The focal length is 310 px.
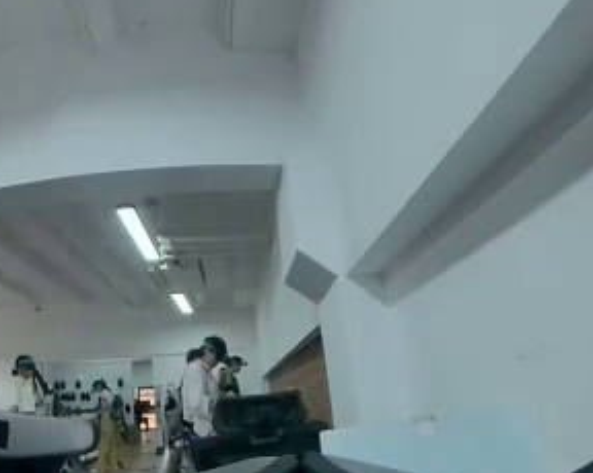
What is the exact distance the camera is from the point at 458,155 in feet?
2.073

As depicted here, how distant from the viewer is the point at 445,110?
61.9 cm

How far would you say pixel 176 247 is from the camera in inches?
138.31

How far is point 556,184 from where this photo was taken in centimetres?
51.9

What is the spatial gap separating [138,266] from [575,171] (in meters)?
4.803

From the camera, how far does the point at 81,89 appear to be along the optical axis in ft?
5.441

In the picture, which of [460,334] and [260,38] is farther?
[260,38]

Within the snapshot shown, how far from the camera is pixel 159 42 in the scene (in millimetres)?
1922

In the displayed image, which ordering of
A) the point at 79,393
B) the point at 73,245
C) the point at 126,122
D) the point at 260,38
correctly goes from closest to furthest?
1. the point at 126,122
2. the point at 260,38
3. the point at 73,245
4. the point at 79,393

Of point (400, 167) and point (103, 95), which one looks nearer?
point (400, 167)

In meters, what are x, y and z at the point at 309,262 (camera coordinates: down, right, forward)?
(0.105, 0.055, 1.286)

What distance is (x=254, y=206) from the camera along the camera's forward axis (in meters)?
3.374

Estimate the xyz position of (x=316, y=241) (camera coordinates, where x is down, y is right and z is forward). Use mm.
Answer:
(20, 80, 1290)

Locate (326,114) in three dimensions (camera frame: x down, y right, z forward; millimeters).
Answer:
(-559, 133, 1415)

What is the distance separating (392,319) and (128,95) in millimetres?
1838

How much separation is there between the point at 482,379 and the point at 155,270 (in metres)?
4.040

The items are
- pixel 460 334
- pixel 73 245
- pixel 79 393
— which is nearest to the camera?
pixel 460 334

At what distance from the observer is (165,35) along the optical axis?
1.943 metres

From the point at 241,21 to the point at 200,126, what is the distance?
789 mm

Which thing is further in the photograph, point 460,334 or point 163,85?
point 163,85

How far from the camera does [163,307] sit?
4844 millimetres

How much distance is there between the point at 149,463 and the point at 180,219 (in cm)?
360.5

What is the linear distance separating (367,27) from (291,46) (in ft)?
3.989
